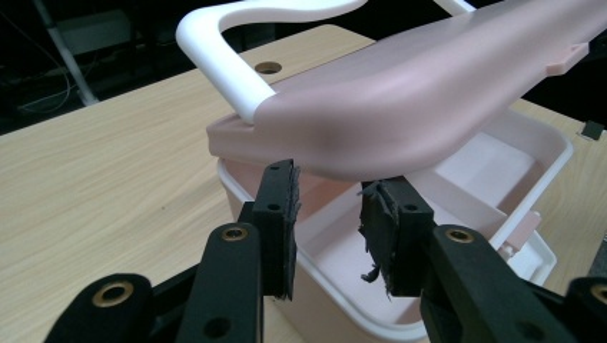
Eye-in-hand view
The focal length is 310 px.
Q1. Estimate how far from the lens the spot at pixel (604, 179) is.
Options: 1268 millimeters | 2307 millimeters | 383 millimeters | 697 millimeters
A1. 383 millimeters

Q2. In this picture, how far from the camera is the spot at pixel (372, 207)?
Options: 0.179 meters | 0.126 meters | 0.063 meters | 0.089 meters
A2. 0.089 meters

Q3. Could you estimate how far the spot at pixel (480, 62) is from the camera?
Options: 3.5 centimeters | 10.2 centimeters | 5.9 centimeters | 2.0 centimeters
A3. 10.2 centimeters

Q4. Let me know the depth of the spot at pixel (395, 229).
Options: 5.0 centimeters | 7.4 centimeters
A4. 7.4 centimeters

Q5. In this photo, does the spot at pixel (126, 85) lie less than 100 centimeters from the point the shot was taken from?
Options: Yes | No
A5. No

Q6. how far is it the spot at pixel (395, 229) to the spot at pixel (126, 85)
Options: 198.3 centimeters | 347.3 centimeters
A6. 198.3 centimeters

